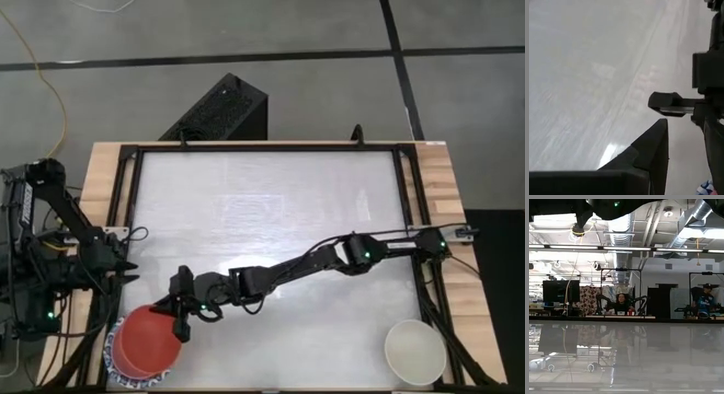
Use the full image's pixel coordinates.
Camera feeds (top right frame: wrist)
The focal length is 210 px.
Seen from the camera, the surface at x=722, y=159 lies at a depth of 75 millimeters.
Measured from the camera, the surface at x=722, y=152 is 74 millimeters away.
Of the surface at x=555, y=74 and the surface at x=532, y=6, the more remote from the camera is the surface at x=532, y=6.
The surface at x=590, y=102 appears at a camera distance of 425 millimeters.
